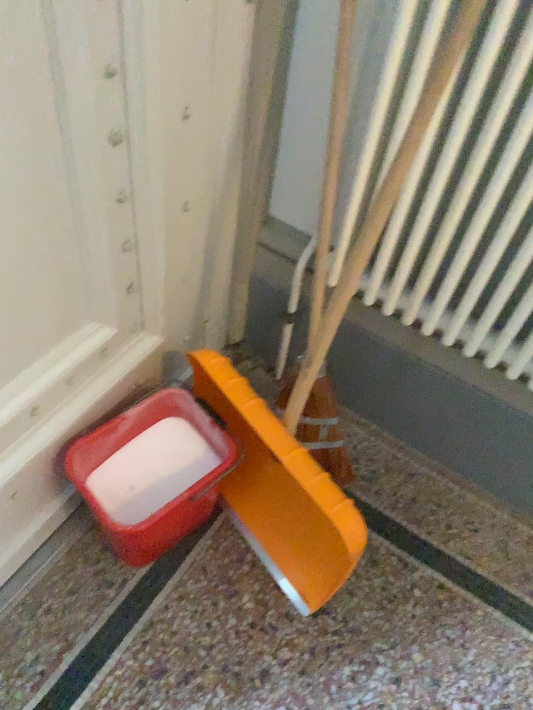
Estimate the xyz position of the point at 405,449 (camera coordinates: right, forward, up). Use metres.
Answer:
(0.37, 1.55, -0.27)

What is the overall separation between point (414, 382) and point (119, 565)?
79 centimetres

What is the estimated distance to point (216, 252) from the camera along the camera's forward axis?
139cm

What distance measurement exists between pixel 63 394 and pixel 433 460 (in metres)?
0.94

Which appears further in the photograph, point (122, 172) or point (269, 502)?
point (269, 502)

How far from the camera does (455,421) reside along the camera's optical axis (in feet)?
4.68

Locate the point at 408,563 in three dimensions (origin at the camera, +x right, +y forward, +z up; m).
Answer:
(0.33, 1.35, -0.49)

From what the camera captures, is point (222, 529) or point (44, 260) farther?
point (222, 529)

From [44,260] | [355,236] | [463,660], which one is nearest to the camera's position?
[44,260]

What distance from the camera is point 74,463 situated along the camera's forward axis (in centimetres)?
124

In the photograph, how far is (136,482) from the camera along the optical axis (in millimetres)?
1250

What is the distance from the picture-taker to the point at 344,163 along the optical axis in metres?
1.13

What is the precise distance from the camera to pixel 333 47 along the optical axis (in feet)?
3.60

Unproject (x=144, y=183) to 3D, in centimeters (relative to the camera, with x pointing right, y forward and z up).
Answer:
(-21, 100, 28)

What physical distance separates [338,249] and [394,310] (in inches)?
11.4

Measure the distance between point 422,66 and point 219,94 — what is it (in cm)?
36

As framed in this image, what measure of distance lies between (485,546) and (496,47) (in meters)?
1.07

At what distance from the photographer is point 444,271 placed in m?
1.15

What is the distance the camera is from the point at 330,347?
1.52 m

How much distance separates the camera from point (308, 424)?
1370mm

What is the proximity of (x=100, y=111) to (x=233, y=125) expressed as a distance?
386mm

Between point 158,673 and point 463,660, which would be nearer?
point 158,673

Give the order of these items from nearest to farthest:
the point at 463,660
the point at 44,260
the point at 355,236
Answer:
1. the point at 44,260
2. the point at 355,236
3. the point at 463,660
